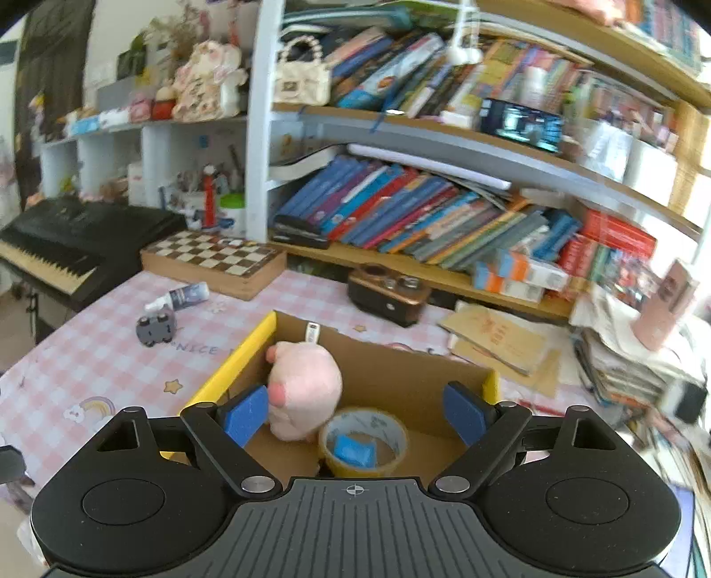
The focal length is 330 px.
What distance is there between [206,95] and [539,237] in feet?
2.384

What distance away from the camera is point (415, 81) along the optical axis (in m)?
0.510

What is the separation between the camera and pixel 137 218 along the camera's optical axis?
0.678 metres

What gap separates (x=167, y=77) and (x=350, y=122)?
644 millimetres

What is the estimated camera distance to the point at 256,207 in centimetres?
62.5

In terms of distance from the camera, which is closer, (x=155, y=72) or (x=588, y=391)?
(x=588, y=391)

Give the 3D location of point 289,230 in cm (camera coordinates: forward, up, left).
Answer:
(67.7, 16.3, 14.4)

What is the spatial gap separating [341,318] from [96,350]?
1.329 ft

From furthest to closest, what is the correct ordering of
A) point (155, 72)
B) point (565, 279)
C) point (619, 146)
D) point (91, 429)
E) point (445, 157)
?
point (155, 72), point (445, 157), point (565, 279), point (619, 146), point (91, 429)

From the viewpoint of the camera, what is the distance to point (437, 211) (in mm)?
623

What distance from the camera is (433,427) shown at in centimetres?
35.2

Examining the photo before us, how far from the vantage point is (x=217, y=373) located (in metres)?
0.249

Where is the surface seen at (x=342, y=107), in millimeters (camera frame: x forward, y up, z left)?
(511, 352, 26)

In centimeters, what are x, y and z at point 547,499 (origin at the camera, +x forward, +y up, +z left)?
(4.7, -3.6, -3.6)

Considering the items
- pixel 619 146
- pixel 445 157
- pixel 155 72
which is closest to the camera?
pixel 619 146

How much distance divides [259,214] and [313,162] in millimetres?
152

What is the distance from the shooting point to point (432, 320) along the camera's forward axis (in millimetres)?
573

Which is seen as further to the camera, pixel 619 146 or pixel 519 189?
pixel 519 189

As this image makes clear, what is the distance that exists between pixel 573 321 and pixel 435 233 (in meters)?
0.320

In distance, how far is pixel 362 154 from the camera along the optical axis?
57.1cm

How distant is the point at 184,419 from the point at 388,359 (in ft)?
0.833

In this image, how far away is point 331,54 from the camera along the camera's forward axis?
0.488 m

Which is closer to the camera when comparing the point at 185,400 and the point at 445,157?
the point at 185,400
